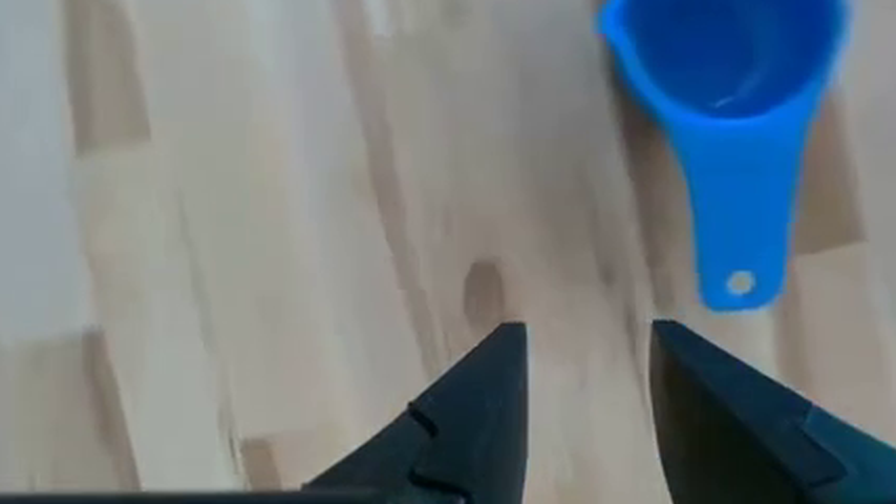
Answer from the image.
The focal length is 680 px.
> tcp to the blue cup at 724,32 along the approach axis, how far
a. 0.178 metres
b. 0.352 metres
a. 0.178 metres
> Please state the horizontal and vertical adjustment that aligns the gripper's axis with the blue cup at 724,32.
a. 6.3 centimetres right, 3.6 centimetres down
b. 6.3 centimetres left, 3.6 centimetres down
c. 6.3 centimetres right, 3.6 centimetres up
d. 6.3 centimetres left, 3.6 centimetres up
c. 6.3 centimetres right, 3.6 centimetres up
